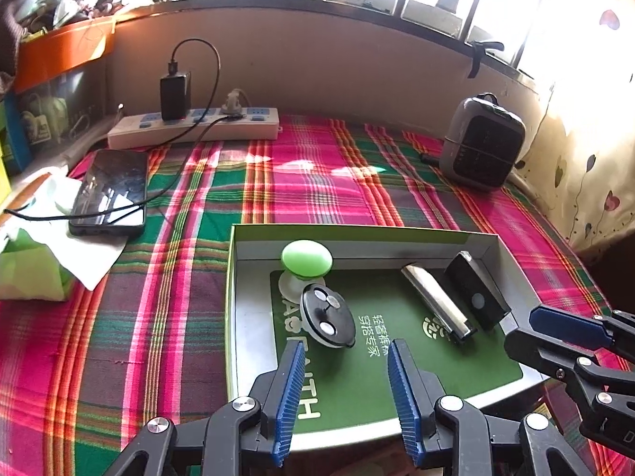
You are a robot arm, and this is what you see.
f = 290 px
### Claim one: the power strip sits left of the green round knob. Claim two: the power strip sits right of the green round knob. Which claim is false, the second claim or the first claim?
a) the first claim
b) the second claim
b

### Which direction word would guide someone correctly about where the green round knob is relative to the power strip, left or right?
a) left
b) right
b

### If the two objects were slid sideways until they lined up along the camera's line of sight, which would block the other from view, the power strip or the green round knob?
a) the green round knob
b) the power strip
a

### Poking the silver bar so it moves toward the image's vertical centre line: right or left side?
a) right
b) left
a

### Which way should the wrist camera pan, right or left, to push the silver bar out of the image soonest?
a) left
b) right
a

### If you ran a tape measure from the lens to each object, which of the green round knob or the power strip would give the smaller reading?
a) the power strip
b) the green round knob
b

